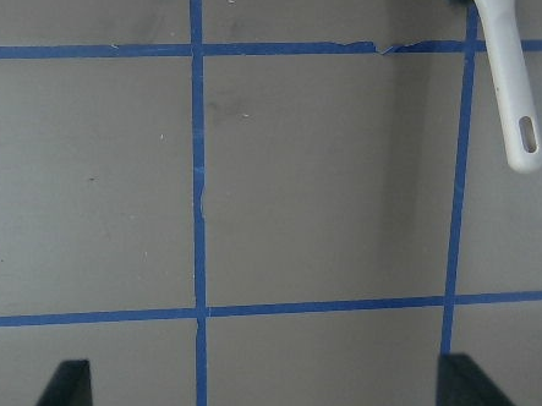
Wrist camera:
Suppose a robot drags the handle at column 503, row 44 a little to the right. Relative to the image, is that away from the centre or toward the centre? Return JSON. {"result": "away from the centre"}
Relative to the handle, is steering to the left a move away from or toward it? Return JSON. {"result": "away from"}
